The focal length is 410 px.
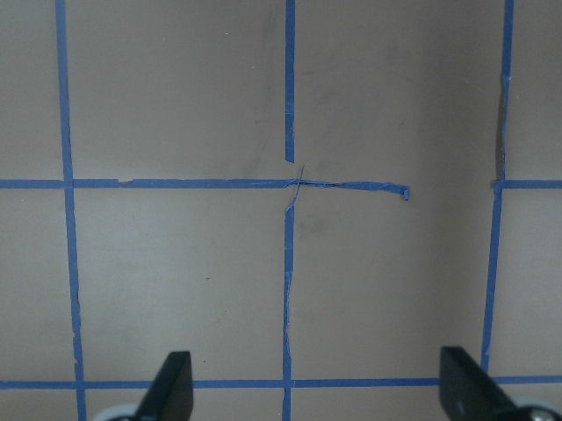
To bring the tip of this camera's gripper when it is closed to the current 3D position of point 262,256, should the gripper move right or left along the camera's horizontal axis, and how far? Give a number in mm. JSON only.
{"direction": "left", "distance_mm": 35}

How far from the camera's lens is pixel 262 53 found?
436 mm

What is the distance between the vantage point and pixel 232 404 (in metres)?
0.49

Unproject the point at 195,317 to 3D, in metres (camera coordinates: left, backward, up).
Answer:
(0.100, -0.471, -0.123)

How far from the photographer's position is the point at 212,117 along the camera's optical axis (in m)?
0.44

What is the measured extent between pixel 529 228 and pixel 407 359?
208 millimetres

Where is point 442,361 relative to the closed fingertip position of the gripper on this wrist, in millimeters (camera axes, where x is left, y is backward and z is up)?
(-44, 17, 5)

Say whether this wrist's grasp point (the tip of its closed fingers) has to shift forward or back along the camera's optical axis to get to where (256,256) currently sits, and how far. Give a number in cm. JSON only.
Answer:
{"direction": "forward", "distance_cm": 30.4}

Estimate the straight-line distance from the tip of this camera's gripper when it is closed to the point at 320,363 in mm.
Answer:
346

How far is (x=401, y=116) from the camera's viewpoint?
17.64 inches

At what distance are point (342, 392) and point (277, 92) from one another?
1.173ft

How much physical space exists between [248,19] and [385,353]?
0.41 meters

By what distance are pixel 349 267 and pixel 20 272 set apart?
372mm

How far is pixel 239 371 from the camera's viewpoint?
0.48m

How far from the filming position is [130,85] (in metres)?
0.44

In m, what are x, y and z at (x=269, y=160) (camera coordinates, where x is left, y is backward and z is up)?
(0.014, -0.451, 0.058)

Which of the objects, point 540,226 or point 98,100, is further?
point 540,226

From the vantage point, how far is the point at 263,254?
0.46 metres

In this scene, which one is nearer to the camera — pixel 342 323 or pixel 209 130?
pixel 209 130

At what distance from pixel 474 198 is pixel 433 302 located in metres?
0.13

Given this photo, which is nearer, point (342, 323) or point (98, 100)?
point (98, 100)

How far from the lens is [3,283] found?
1.509 ft

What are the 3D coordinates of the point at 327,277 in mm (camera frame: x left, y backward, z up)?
(-53, -469, -76)

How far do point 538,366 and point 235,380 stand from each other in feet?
1.20

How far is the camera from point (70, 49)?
43.1 cm
